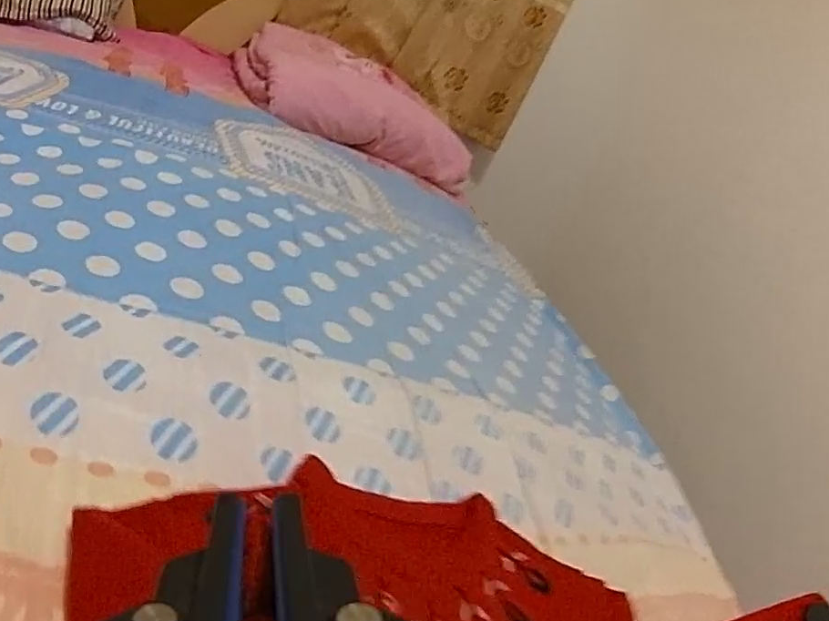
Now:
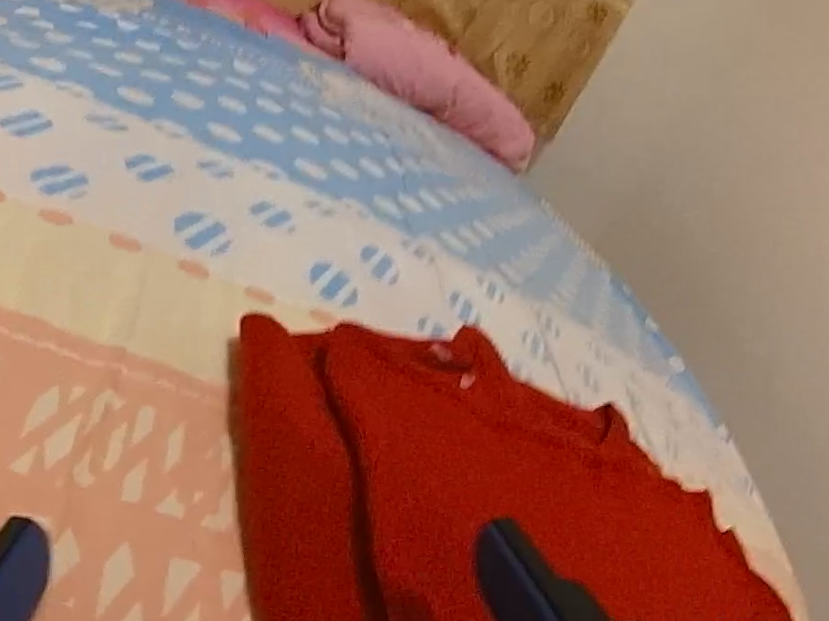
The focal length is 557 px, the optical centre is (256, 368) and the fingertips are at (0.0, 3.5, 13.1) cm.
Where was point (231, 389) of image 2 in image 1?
[64, 568]
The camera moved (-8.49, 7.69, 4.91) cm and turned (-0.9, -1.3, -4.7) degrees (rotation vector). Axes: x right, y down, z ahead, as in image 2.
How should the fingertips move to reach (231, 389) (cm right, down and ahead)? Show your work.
In image 1: (64, 568)
Lens distortion: too large to triangulate
Estimated depth ≈ 19.8 cm
Right of the camera = (x - centre x) × depth / focal length = (231 - 256) × 19.8 / 557 = -0.9 cm
Down from the camera = (y - centre y) × depth / focal length = (389 - 368) × 19.8 / 557 = 0.7 cm
From the fingertips = (right, down, depth) - fingertips = (-0.9, 0.7, 19.8) - (0.0, 3.5, 13.1) = (-0.9, -2.8, 6.7) cm
Would closing now pinch that exact spot? no
